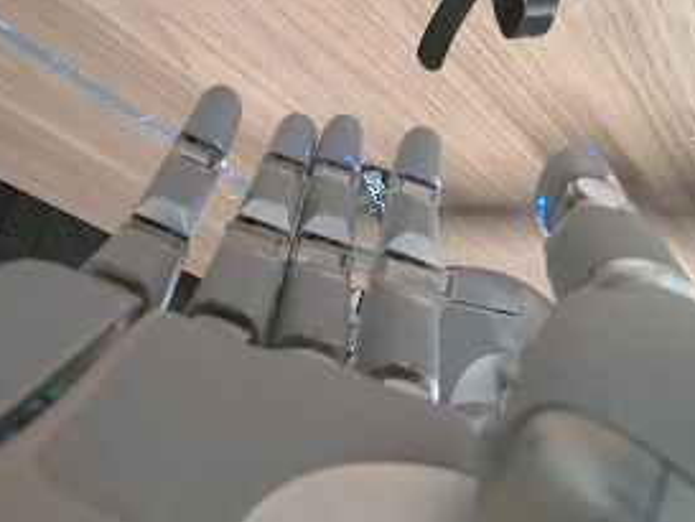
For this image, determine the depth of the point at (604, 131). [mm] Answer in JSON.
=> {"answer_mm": 279}
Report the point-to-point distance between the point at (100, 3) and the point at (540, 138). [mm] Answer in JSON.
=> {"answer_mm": 236}
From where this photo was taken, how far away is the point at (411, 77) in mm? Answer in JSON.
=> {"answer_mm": 276}
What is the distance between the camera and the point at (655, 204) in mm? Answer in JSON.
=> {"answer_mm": 327}
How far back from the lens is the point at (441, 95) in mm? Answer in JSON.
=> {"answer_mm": 283}
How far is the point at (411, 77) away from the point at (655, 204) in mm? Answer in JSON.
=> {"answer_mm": 166}
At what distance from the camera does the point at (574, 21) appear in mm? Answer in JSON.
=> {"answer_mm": 223}
